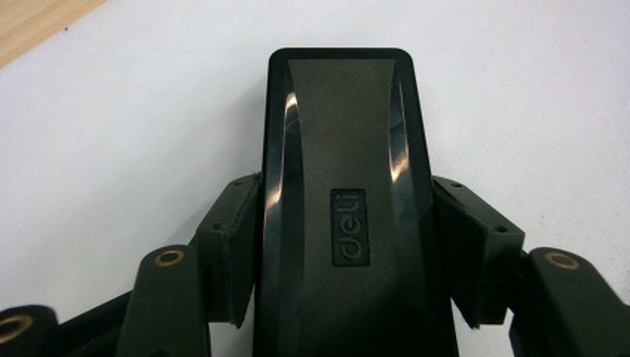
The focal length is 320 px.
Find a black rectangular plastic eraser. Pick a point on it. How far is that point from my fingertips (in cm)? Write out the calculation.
Where the fingertips would meet: pixel (342, 200), depth ≈ 11.4 cm
Black rectangular plastic eraser: pixel (345, 194), depth ≈ 8.3 cm
Forward = object depth - fingertip depth = 8.3 - 11.4 = -3.1 cm
Right of the fingertips ≈ -0.2 cm
Down from the fingertips ≈ -0.3 cm
Distance = √(forward² + right² + down²) = √((-3.1)² + (-0.2)² + (-0.3)²) = 3.1 cm
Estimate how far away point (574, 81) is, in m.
0.149
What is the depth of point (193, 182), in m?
0.127
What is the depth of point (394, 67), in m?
0.096
